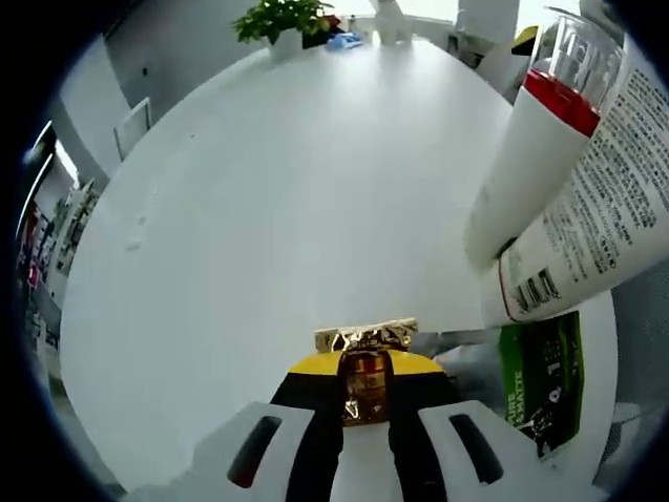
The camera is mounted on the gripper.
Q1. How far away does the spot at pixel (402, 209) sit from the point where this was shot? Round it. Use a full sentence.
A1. Looking through the camera, the spot at pixel (402, 209) is about 6 inches away.

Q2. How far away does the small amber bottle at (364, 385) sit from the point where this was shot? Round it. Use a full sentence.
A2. Looking through the camera, the small amber bottle at (364, 385) is about 4 inches away.

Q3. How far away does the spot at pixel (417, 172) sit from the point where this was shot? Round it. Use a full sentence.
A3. Looking through the camera, the spot at pixel (417, 172) is about 7 inches away.

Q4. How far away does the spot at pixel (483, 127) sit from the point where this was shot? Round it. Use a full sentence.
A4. Looking through the camera, the spot at pixel (483, 127) is about 8 inches away.

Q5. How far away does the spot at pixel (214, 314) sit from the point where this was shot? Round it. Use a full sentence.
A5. Looking through the camera, the spot at pixel (214, 314) is about 6 inches away.

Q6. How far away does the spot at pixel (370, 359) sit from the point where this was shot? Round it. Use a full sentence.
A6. Looking through the camera, the spot at pixel (370, 359) is about 4 inches away.

